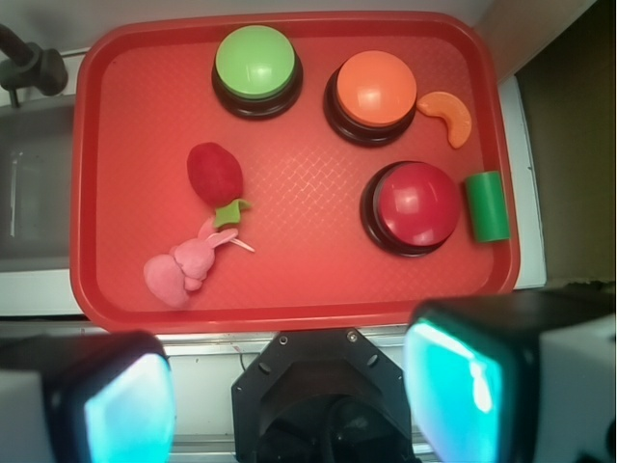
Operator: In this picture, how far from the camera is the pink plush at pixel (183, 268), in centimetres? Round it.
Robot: about 27 cm
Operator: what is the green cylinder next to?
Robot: the red button
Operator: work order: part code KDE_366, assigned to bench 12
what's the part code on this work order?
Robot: the part code is KDE_366.
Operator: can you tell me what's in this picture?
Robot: a red tray holds three round push buttons in green, orange and red, along with a pink bunny toy, a soft red toy with a green end, a green cylinder and a small curved orange piece, with parts of a gripper at the bottom.
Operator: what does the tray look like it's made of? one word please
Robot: plastic
